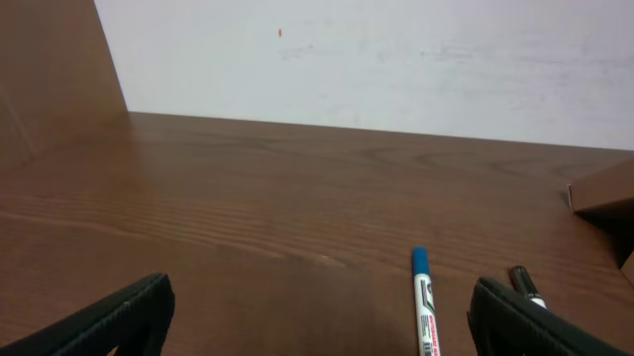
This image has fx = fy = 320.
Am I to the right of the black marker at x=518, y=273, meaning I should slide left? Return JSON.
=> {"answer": false}
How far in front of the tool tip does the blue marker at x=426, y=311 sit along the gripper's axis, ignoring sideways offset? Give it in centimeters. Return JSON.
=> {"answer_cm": 11.6}
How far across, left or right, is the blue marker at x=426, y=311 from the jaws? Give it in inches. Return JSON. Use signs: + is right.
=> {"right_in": 3.5}
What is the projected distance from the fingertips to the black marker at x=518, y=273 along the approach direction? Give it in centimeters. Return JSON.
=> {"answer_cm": 16.3}
